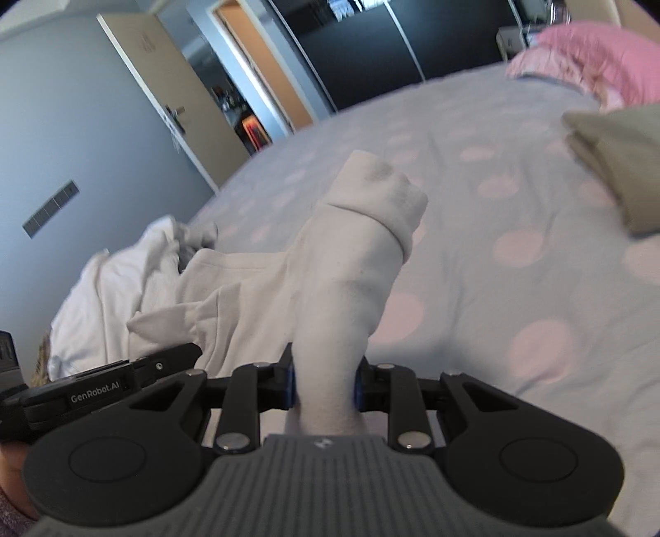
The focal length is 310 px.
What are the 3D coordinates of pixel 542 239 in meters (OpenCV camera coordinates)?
(0.265, -0.045, 0.308)

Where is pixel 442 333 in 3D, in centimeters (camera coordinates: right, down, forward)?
(12.0, 5.9, 29.7)

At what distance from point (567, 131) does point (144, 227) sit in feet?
7.20

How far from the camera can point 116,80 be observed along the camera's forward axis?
152.5 cm

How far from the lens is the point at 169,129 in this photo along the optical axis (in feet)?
6.20

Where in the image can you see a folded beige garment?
(619, 161)

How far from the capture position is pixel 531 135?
47.9 cm

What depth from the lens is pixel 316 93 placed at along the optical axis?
2.29 meters

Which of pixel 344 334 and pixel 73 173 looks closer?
pixel 344 334

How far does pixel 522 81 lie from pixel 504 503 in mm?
1178

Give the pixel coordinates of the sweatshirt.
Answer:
[231,306]

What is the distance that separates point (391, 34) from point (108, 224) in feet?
8.09

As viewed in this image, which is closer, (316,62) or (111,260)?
(111,260)

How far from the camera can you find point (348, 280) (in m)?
0.12

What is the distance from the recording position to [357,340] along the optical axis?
0.366 ft

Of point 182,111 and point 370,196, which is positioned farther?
point 182,111

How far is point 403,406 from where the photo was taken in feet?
0.24

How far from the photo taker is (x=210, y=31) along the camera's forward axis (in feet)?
9.55

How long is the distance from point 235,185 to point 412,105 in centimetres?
82.9
